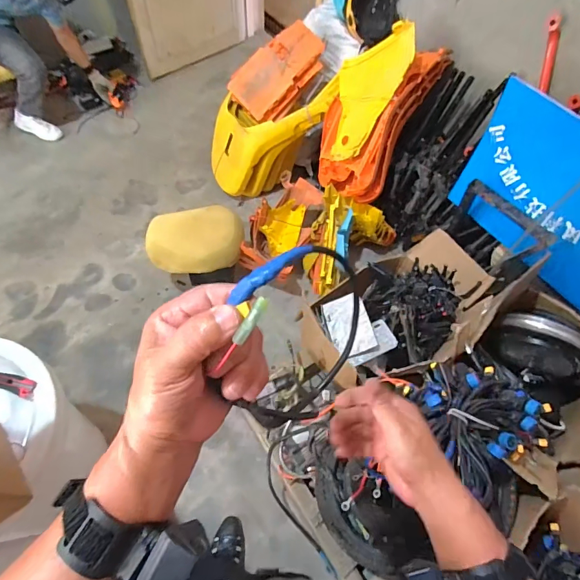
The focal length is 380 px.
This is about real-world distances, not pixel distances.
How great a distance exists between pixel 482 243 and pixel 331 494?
1.09 metres

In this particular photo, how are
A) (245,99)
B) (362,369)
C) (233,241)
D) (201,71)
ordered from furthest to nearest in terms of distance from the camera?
(201,71)
(245,99)
(233,241)
(362,369)

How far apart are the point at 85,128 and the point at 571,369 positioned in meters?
2.40

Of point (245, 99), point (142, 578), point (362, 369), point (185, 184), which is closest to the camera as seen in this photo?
point (142, 578)

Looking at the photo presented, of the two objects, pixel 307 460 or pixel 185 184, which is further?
pixel 185 184

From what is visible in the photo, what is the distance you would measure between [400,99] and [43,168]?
170.1 centimetres

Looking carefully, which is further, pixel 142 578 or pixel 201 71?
pixel 201 71

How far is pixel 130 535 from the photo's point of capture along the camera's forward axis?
0.25m

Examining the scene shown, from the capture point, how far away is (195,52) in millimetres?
2332

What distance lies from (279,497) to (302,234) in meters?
0.98

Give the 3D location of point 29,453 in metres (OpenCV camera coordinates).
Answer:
(-0.552, 0.347, 0.806)

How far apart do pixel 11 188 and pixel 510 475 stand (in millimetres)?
2214

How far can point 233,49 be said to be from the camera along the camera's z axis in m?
2.48

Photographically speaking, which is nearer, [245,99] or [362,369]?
[362,369]

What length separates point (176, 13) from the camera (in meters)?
2.14

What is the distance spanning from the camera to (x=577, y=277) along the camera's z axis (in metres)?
1.20

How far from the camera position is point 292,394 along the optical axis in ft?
3.79

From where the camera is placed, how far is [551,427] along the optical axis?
103.0 centimetres

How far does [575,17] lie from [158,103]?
6.378ft

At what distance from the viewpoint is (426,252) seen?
51.64 inches

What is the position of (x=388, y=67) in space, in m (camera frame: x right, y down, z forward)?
(0.357, -0.806, 1.380)

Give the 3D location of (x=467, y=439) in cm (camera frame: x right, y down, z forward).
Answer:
(33.6, 28.3, 72.2)

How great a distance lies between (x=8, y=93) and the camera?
2.08 metres
